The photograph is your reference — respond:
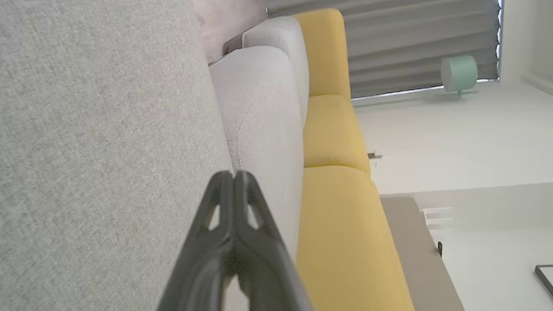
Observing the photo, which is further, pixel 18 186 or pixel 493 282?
pixel 493 282

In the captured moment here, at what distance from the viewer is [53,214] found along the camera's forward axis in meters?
0.135

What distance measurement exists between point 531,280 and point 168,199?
1.968 m

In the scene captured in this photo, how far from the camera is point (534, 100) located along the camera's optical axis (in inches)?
115.58

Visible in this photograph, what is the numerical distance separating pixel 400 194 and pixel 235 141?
1567 mm

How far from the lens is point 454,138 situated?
2514 millimetres

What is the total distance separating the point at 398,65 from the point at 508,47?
90.8 cm

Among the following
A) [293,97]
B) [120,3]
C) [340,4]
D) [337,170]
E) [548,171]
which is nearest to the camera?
[120,3]

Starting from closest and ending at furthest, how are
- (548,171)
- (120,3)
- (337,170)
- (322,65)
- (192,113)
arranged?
(120,3) < (192,113) < (337,170) < (548,171) < (322,65)

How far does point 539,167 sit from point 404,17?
185.4cm

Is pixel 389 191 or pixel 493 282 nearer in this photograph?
pixel 493 282

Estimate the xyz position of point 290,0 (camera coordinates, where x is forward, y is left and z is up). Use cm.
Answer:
(334.5, -12.8, 142.2)

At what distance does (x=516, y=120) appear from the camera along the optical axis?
2.632m

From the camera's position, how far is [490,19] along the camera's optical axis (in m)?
3.329

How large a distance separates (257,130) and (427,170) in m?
1.723

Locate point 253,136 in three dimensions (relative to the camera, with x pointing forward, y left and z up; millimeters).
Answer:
(698, 46, 37)

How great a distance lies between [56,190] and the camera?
0.138 m

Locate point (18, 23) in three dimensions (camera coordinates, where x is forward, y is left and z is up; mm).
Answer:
(128, 100, 52)

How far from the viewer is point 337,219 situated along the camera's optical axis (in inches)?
53.05

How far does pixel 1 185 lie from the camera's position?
11.4 centimetres

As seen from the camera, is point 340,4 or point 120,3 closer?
point 120,3

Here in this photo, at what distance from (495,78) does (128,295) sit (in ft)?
13.146

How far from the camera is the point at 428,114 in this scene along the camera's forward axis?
2.983 m
